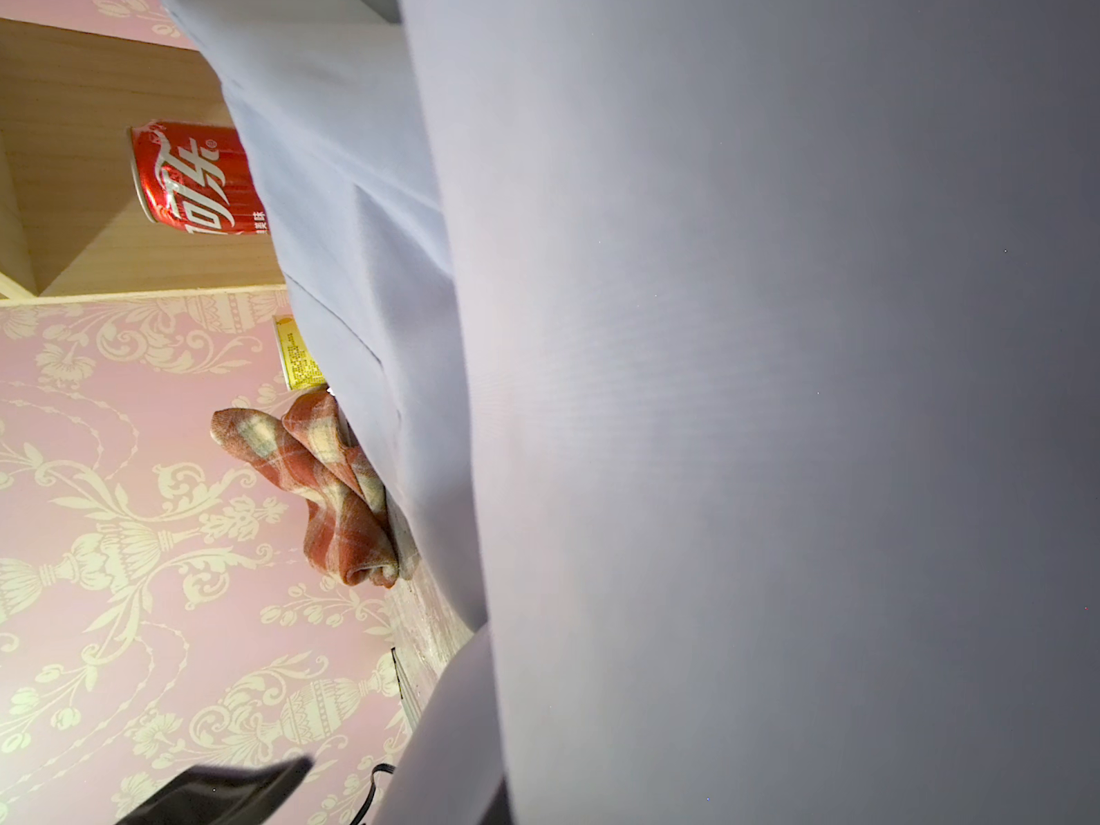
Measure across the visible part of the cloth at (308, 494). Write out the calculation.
Physical size ≈ 24.0 cm
Edge pixels: (241, 408), (378, 584)
Apparent size = sqrt((378 - 241)^2 + (584 - 408)^2) = 223 px
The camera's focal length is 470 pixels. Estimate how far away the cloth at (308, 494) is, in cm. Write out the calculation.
Distance = focal length * physical size / apparent size = 470 * 24.0 / 223 = 50.6 cm
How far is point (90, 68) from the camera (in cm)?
36.9
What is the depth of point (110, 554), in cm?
56.7
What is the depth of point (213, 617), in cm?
61.9
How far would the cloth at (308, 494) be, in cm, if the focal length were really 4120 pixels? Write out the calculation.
Distance = focal length * physical size / apparent size = 4120 * 24.0 / 223 = 443.4 cm
